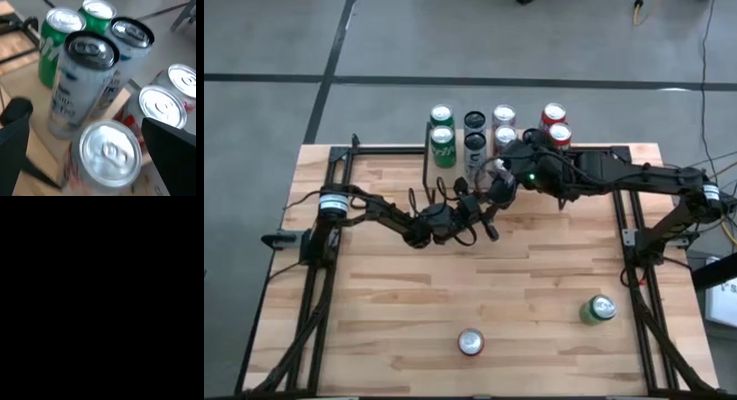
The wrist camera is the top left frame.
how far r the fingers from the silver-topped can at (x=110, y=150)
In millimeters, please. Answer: roughly 51 mm
